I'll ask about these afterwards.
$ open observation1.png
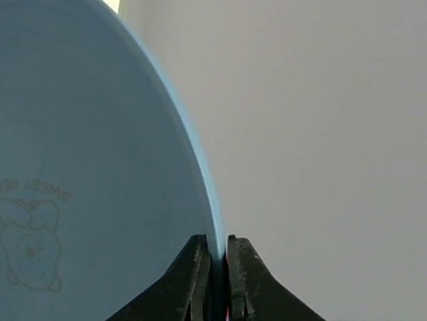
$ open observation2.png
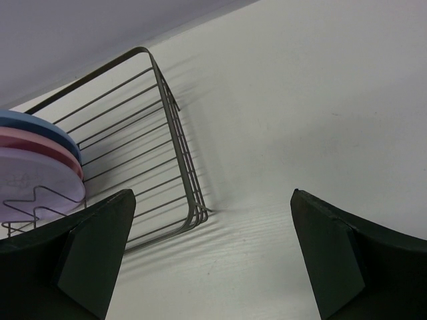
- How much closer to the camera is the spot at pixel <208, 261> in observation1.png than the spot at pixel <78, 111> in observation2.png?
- 34.8 cm.
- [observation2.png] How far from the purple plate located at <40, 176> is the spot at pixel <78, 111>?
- 16.5 cm.
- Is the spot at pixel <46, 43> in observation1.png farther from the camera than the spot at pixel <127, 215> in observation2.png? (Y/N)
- Y.
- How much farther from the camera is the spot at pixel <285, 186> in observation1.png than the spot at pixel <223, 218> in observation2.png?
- 6.6 cm.
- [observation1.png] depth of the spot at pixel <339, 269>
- 39.7 cm.
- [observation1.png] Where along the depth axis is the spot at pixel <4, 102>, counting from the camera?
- 17.6 cm.
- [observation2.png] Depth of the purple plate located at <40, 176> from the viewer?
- 35.1 cm.
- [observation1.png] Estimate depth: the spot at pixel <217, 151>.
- 44.3 cm.
